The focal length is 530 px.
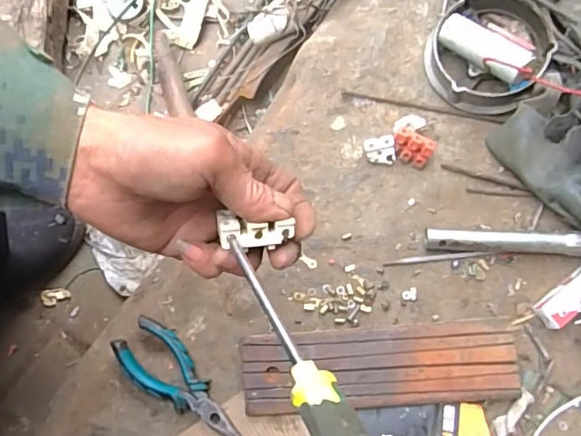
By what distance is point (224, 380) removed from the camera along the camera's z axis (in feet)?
1.756

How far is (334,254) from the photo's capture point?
56.1cm

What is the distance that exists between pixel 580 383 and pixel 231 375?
0.345m

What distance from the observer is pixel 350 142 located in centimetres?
58.8

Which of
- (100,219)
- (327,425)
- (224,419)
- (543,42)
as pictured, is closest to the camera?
(327,425)

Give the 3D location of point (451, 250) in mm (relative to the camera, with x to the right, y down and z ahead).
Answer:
(165, 33, 548)

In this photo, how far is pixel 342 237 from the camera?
0.564m

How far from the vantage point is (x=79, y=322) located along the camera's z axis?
714 mm

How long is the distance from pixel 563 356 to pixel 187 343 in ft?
1.247

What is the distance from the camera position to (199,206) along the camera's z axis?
323 mm

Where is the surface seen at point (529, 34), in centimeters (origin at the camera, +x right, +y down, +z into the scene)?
(26.4, -20.2, 58.5)

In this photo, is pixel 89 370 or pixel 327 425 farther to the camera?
pixel 89 370

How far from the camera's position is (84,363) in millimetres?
557

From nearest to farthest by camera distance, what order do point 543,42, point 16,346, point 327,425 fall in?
point 327,425
point 543,42
point 16,346

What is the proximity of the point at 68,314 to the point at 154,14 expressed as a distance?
455mm

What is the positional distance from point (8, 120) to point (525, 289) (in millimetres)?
495

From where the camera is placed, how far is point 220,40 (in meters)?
0.793

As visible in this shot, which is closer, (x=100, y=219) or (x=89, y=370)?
(x=100, y=219)

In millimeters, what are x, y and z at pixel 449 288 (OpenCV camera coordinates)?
(164, 72, 549)

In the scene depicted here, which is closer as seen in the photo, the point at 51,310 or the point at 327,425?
the point at 327,425

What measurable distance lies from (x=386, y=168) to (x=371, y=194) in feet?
0.109

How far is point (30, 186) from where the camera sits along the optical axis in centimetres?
28.2

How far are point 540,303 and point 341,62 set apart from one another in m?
0.335
